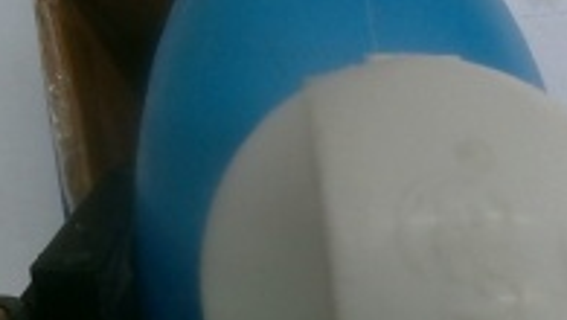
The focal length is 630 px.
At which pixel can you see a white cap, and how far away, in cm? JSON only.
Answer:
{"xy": [417, 289], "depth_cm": 5.4}

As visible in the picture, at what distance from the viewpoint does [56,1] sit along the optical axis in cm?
14.1

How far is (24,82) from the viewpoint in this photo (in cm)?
30.9

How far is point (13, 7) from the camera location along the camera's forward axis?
0.311m

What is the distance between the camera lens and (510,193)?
5.7 cm

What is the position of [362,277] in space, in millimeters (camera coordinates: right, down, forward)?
(7, 10, 54)

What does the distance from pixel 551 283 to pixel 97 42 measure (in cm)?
14.5

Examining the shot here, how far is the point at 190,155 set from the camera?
0.077 m

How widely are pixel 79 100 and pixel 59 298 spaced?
8.3 cm

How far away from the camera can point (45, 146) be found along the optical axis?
30.7cm

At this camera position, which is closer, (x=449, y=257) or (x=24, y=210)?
(x=449, y=257)

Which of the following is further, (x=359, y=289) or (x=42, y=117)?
(x=42, y=117)

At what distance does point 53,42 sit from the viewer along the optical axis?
0.139 m

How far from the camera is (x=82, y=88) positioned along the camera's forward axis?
15.1 cm

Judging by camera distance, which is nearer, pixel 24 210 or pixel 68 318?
pixel 68 318

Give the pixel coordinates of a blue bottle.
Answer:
[315, 71]

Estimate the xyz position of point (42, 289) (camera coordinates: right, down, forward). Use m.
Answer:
(-0.027, 0.015, 0.071)

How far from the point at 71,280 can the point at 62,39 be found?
8.6 centimetres

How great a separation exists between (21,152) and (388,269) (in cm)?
28.8
